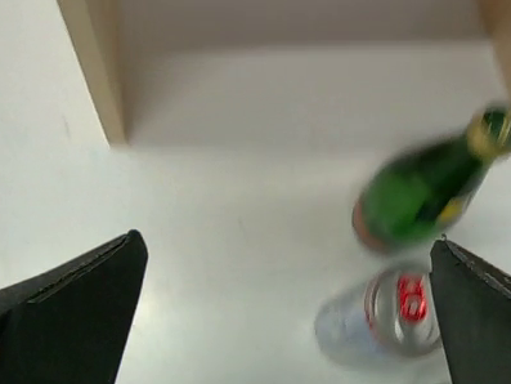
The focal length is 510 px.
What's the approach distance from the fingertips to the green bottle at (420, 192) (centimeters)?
12.1 centimeters

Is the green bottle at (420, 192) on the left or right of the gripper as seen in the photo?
right

